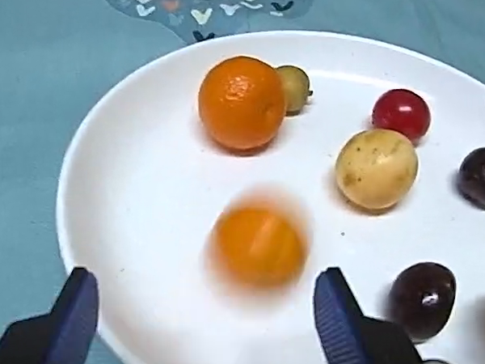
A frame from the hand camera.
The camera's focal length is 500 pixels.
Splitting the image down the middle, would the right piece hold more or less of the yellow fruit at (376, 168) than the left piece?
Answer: more
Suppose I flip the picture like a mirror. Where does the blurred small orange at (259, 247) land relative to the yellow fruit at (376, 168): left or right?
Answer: right
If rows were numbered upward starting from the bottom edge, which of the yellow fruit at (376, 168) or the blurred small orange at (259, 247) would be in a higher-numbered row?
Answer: the yellow fruit
